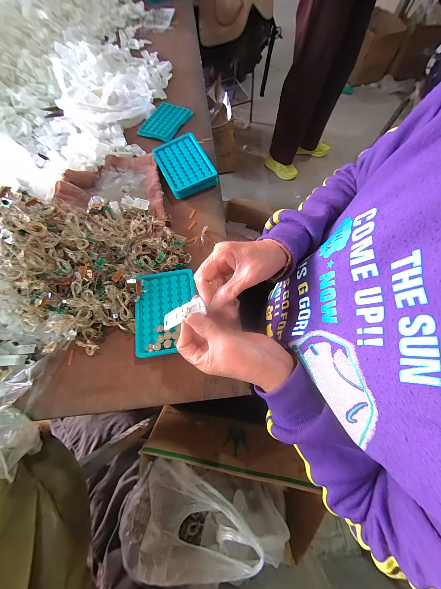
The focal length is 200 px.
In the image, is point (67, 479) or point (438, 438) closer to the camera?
point (438, 438)

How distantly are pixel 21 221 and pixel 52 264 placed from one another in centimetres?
5.9

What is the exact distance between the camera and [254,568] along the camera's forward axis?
271 mm

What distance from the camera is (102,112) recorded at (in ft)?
1.379

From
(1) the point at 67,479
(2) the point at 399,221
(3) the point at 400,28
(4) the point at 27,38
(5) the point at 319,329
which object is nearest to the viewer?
(2) the point at 399,221

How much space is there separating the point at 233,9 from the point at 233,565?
6.748 ft

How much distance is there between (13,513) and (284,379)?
0.364 meters

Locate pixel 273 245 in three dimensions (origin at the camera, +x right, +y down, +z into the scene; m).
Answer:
(0.061, -0.056, 0.231)

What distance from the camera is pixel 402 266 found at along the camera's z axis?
0.152m

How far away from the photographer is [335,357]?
18.0cm

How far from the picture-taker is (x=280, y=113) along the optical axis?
3.958 feet

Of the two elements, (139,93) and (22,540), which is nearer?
(22,540)

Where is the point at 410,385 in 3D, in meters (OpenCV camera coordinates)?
(0.123, 0.059, 0.130)

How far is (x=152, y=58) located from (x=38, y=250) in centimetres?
73.9

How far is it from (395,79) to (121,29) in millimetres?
2353

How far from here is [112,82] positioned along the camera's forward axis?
1.576 feet

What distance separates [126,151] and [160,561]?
0.842 metres

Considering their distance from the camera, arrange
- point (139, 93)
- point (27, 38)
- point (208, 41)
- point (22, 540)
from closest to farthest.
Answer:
point (22, 540)
point (139, 93)
point (27, 38)
point (208, 41)

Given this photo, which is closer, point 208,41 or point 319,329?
point 319,329

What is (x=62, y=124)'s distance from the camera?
0.476m

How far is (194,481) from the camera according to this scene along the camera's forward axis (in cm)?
36.3

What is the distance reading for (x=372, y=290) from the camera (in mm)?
170

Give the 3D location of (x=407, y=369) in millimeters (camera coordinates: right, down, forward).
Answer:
(126, 50, 135)
